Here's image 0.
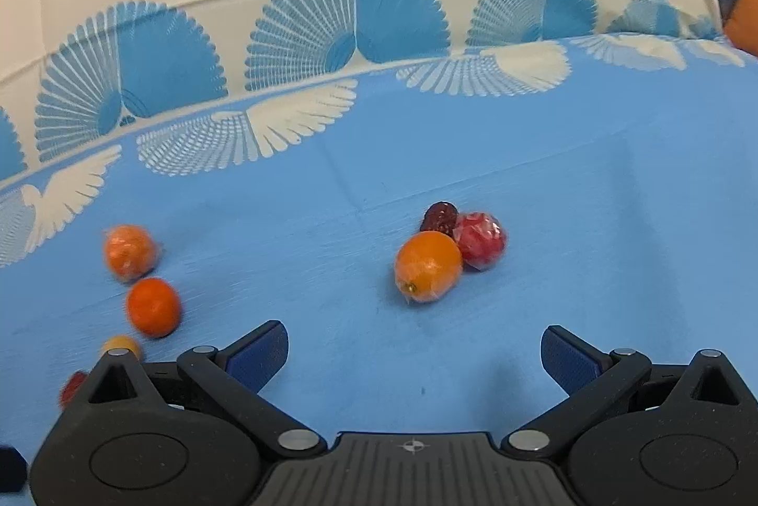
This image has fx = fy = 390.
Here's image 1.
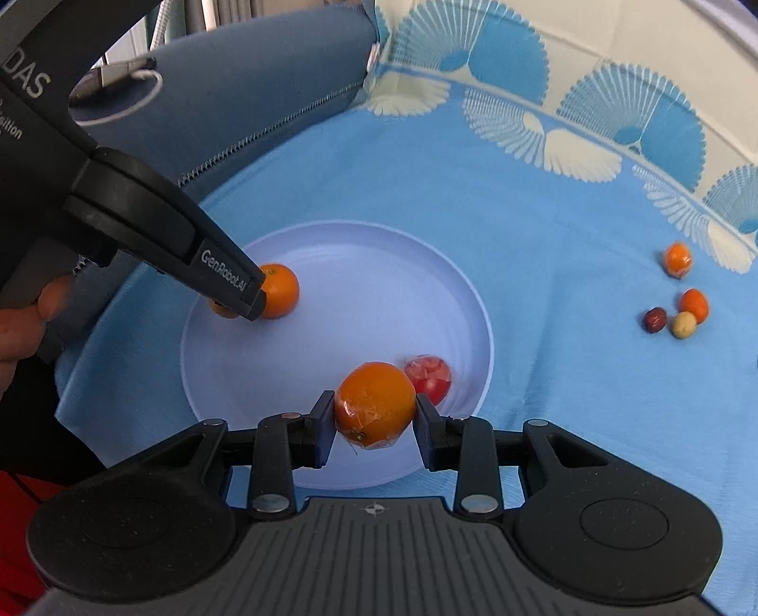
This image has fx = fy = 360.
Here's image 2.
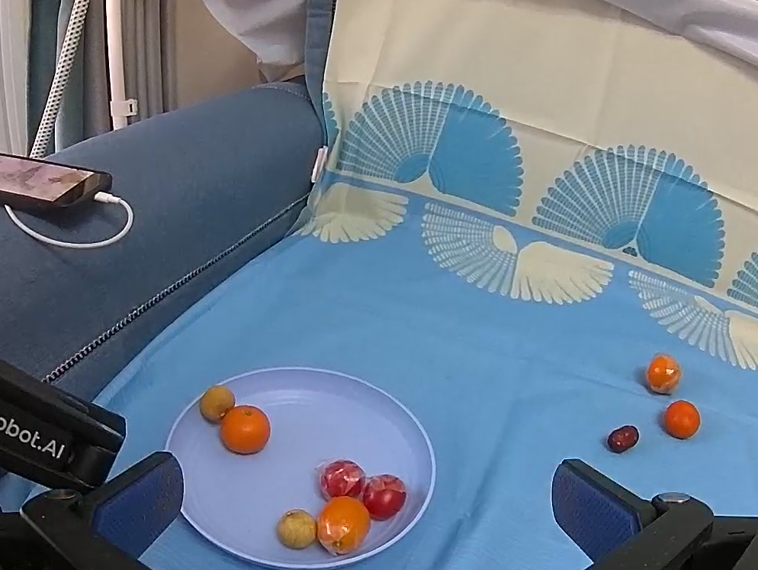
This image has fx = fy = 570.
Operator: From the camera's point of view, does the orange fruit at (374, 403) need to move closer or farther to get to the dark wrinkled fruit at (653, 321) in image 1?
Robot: farther
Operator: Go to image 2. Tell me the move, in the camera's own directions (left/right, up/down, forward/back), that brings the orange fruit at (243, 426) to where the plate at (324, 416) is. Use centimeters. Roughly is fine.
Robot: right by 6, up by 0, forward by 5
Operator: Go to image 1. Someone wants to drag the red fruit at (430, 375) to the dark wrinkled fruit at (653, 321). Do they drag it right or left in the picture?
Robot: right
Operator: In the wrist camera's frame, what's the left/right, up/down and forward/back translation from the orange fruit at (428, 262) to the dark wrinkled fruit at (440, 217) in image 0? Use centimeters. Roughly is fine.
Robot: right by 1, up by 2, forward by 4
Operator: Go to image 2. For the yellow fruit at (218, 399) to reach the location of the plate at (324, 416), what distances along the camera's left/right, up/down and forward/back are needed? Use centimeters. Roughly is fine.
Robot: right by 8, down by 2, forward by 3
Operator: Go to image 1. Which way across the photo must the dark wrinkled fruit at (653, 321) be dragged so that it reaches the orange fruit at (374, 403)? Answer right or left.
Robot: left
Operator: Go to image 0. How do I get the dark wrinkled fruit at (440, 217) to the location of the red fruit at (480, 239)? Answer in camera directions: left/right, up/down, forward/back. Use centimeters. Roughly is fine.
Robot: right by 2, down by 1, back by 2
